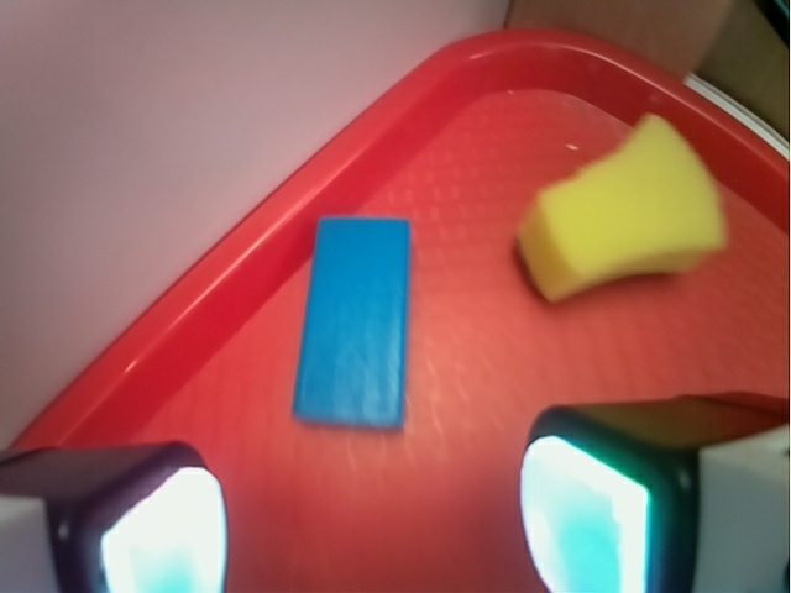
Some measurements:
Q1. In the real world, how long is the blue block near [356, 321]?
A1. Looks like 6.6 cm.

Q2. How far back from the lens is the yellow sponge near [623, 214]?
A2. I'd say 11.2 cm.

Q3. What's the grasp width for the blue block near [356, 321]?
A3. I'd say 3.1 cm.

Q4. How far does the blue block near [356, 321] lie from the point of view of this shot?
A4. Estimated at 12.5 cm.

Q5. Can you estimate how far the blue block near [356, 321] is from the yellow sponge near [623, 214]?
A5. My estimate is 8.3 cm.

